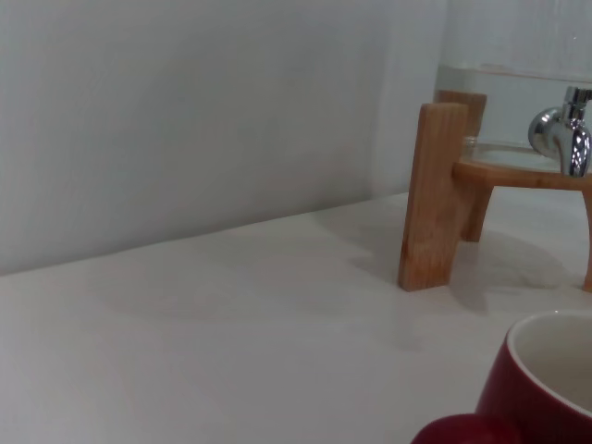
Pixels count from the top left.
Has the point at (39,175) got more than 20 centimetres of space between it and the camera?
yep
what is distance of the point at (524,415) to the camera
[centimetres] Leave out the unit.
19.0
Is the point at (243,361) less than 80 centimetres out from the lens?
yep
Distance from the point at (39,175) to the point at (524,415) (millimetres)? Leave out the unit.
375
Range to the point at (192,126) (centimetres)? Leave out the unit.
49.8
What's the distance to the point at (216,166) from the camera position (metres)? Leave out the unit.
0.527
